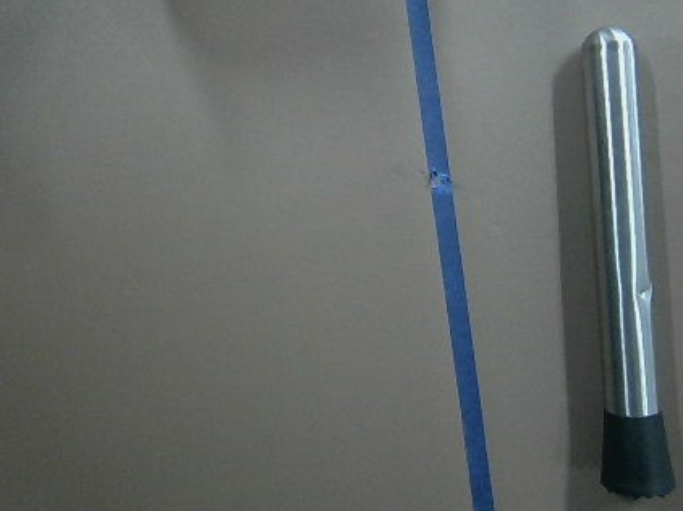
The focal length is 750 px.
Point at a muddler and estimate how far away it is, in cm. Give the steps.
Position in the image: (625, 269)
Opposite edges: (618, 29), (638, 499)
Apparent size = sqrt((638 - 618)^2 + (499 - 29)^2) = 470 px
Actual size ≈ 21.1 cm
Distance = focal length * actual size / apparent size = 750 * 21.1 / 470 = 33.7 cm
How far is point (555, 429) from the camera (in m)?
0.355
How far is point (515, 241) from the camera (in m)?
0.353
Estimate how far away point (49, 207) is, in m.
0.347
